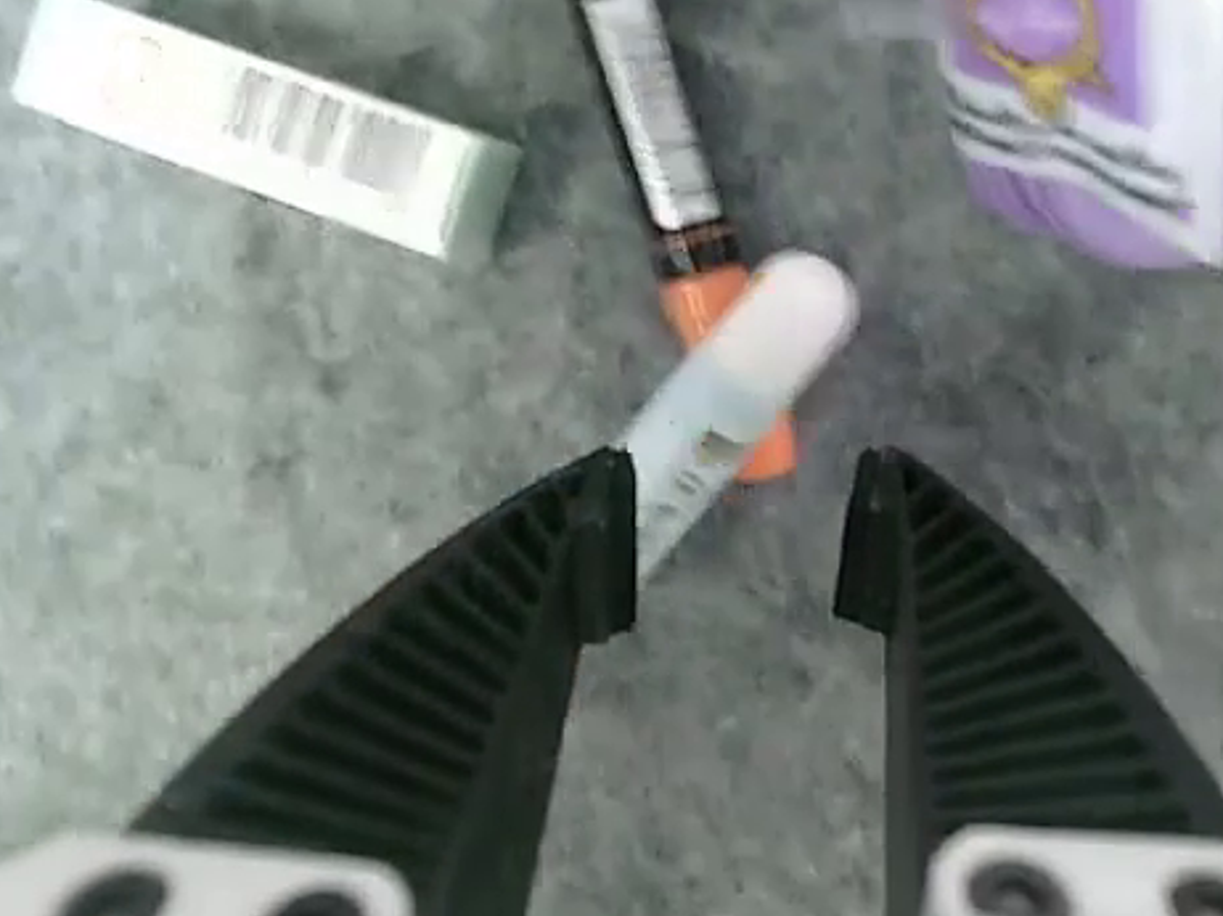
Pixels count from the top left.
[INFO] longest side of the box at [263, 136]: 6.2 cm
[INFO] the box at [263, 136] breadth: 1.6 cm
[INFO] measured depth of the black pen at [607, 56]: 14.3 cm
